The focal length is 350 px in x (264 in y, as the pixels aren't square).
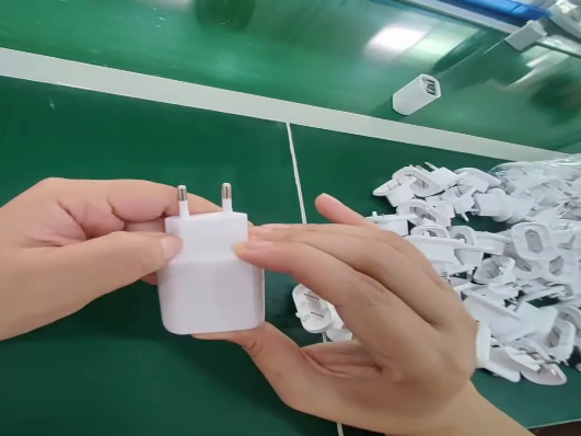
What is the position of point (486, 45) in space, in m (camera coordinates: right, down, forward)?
(0.461, -0.558, 0.950)

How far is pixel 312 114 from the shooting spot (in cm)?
38.8

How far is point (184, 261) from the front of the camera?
0.139 m

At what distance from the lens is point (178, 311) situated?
14.6 cm

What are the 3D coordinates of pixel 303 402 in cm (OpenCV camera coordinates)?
(0.4, 10.4, 16.2)

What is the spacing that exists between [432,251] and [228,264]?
9.54 inches

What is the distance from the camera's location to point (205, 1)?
2.982 ft

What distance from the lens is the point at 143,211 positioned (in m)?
0.134

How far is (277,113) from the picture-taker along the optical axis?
361 mm

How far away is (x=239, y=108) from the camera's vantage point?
33.6 cm

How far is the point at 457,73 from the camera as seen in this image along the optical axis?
41.52 inches

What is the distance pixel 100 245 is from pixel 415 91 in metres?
0.487

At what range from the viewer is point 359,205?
1.197 ft

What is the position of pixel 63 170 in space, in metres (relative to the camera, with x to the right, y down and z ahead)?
(-0.168, -0.046, 0.226)
